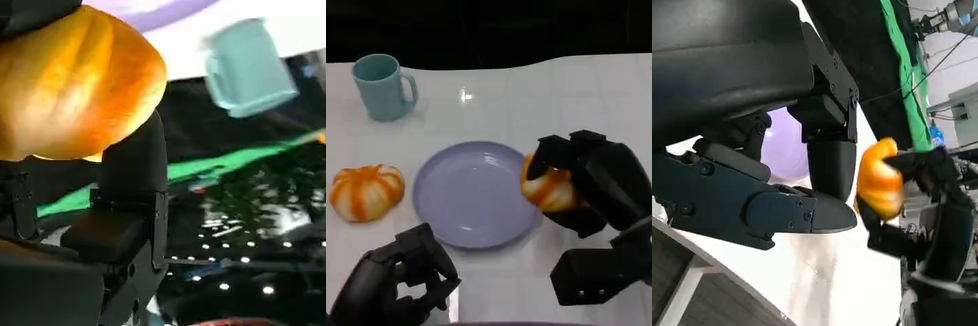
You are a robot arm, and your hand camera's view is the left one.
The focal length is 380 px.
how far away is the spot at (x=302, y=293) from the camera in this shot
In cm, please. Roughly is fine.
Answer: 468 centimeters
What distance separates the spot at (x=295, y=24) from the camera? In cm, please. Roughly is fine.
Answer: 52 centimeters
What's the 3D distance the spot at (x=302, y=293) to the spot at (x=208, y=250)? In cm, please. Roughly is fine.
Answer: 119 centimeters
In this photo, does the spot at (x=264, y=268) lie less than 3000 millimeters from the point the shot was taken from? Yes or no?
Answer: no
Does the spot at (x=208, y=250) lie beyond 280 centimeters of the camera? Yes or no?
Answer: yes
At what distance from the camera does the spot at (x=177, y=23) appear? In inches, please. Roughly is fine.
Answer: 13 inches
